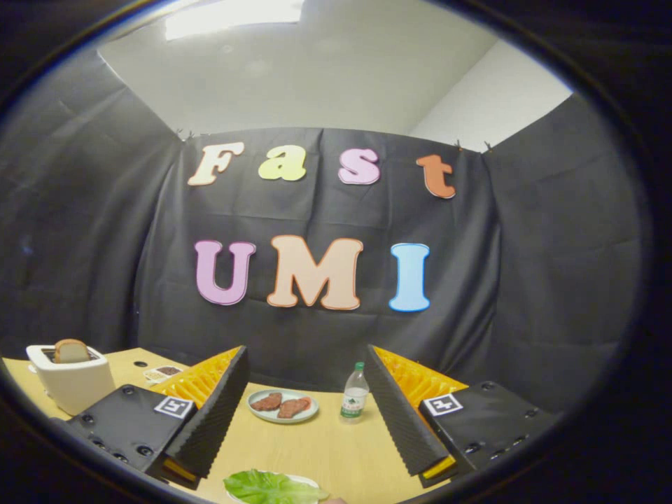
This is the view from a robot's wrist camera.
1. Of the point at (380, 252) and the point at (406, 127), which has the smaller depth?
the point at (380, 252)
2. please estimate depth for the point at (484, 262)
892 mm
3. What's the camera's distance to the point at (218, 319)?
839 mm
